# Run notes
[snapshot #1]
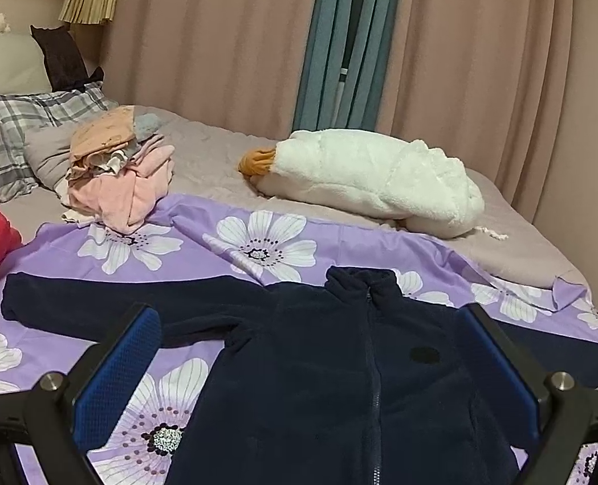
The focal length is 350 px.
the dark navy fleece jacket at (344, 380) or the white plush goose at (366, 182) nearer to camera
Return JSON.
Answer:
{"value": "dark navy fleece jacket"}
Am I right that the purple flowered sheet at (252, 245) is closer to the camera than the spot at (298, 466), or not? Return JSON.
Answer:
{"value": false}
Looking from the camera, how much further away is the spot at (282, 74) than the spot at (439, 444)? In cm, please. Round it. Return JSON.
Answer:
{"value_cm": 103}
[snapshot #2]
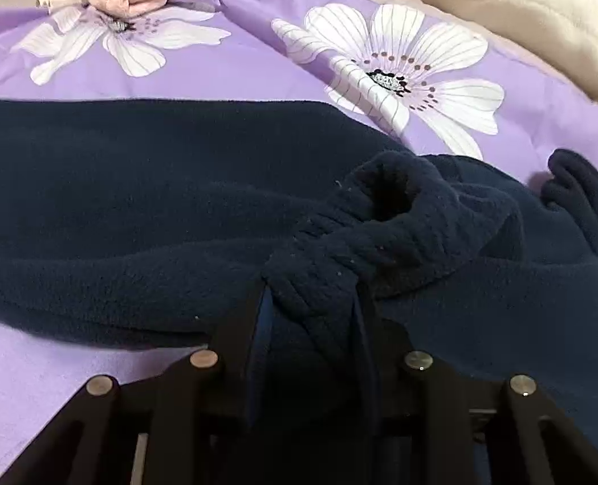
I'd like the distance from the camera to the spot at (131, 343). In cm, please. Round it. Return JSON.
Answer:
{"value_cm": 11}
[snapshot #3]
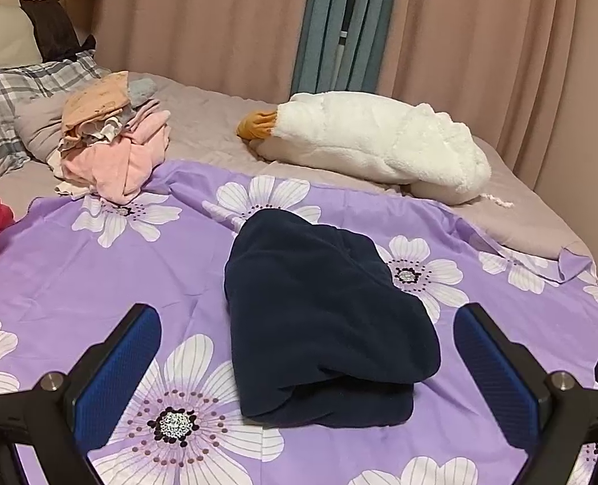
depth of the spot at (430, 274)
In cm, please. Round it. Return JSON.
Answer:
{"value_cm": 62}
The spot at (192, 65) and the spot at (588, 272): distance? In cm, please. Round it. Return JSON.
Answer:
{"value_cm": 161}
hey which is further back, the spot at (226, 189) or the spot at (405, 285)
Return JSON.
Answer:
{"value": "spot at (226, 189)"}
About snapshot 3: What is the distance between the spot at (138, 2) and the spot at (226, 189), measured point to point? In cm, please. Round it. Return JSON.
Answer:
{"value_cm": 120}
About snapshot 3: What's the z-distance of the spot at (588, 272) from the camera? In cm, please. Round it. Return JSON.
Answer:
{"value_cm": 66}
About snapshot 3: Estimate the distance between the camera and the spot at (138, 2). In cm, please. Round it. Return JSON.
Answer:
{"value_cm": 118}
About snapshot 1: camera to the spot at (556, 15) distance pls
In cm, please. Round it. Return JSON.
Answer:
{"value_cm": 107}
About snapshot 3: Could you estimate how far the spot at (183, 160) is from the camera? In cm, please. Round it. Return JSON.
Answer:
{"value_cm": 75}
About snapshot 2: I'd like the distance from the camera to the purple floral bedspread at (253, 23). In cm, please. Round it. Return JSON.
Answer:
{"value_cm": 30}
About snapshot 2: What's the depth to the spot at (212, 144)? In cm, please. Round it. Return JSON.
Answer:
{"value_cm": 16}
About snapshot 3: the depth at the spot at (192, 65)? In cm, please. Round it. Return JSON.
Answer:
{"value_cm": 134}
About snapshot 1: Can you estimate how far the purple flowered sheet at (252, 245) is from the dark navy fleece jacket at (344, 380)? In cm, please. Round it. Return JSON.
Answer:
{"value_cm": 39}
